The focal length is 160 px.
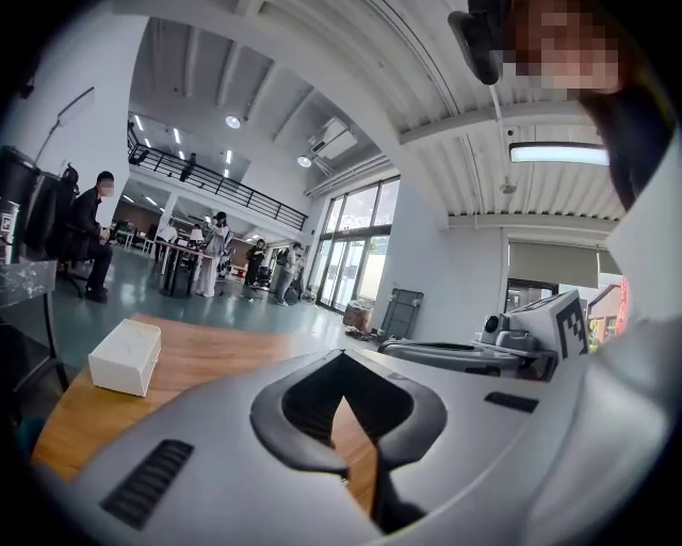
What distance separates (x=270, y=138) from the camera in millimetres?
4903

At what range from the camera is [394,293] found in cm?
313.7

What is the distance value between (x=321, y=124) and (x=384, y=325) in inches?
239.60

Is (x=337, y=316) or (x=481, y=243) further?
(x=337, y=316)

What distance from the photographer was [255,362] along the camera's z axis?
554 mm

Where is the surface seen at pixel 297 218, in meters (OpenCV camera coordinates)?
(-1.848, -2.323, 6.614)

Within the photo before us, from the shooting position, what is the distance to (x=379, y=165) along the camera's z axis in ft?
13.732

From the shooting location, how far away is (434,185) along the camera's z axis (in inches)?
78.99

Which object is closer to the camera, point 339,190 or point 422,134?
point 422,134

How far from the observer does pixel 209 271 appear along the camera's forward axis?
2.383 m

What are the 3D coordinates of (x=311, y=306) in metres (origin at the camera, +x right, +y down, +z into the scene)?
(-0.892, 1.061, 4.827)

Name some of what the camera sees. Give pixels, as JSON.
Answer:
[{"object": "white box", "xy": [125, 358]}]

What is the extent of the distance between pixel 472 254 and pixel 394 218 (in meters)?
1.920

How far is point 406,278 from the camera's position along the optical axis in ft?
10.129

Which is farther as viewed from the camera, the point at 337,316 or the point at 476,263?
the point at 337,316

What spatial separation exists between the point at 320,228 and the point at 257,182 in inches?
120.22

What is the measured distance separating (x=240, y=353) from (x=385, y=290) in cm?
310.3

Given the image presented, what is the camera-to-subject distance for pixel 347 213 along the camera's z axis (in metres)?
5.509
